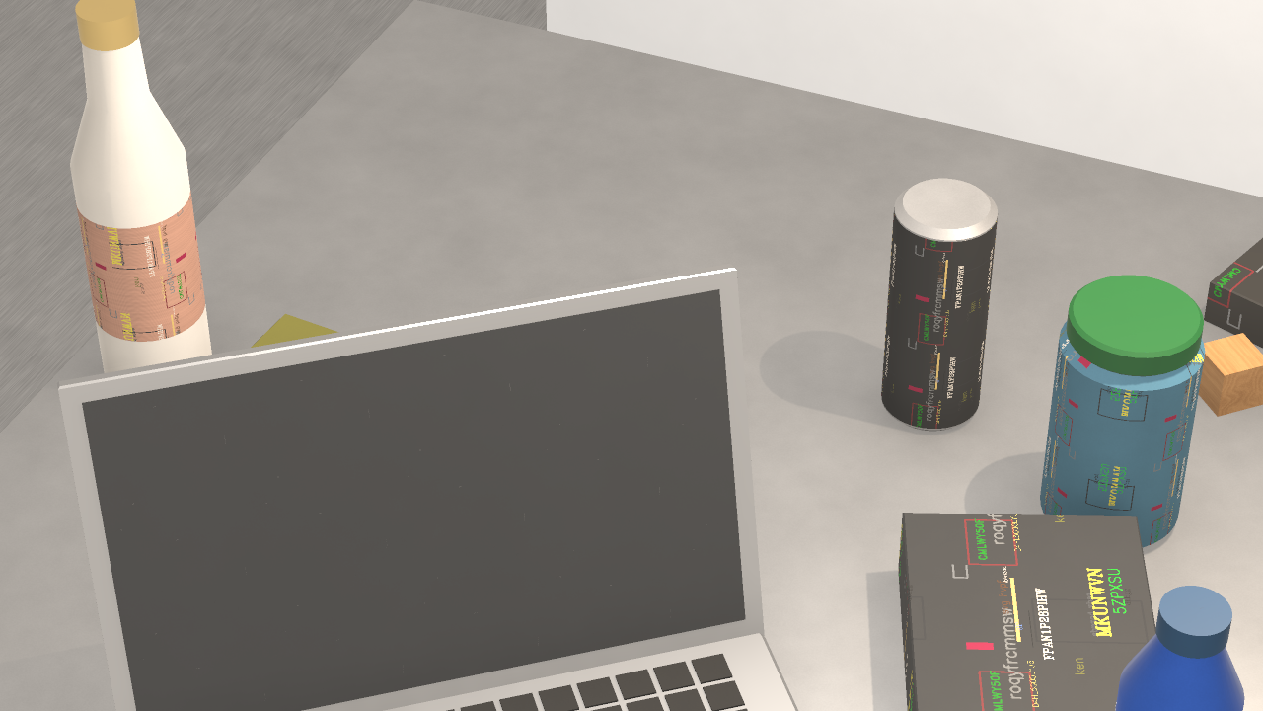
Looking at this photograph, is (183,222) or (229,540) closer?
(229,540)

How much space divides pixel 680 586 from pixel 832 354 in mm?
253

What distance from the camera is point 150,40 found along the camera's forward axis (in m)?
3.218

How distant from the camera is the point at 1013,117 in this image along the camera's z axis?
6.333ft

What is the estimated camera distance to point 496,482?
1.249 m

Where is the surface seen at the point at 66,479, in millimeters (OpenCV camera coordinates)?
(-298, 65, 1423)

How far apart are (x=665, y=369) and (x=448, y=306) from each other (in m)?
0.312

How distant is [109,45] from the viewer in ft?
4.431

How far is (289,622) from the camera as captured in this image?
4.088 ft

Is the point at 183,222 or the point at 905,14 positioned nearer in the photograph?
the point at 183,222

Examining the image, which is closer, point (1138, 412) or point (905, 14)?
point (1138, 412)

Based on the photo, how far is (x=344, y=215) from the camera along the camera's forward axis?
1.607m

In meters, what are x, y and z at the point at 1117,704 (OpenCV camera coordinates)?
(0.208, 0.150, 1.156)

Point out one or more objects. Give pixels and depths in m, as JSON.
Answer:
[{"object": "can", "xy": [937, 303], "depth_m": 1.391}, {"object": "block", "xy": [1231, 375], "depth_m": 1.443}]

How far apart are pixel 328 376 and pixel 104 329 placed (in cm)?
29.0

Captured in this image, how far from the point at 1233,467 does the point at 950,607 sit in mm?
225

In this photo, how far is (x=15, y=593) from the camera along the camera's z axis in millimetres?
1356

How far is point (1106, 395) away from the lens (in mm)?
1309
